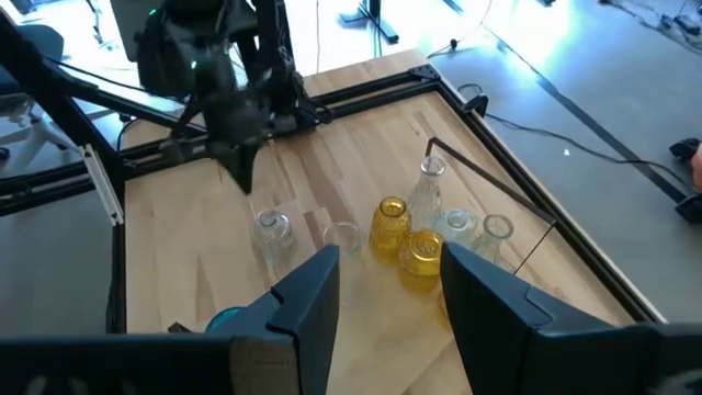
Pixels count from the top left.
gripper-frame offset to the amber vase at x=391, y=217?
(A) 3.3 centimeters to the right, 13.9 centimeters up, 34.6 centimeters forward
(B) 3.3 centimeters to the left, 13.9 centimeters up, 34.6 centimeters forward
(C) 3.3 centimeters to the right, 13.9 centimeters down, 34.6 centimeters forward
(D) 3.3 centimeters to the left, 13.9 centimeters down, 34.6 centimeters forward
C
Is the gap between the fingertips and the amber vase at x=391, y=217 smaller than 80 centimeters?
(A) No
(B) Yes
B
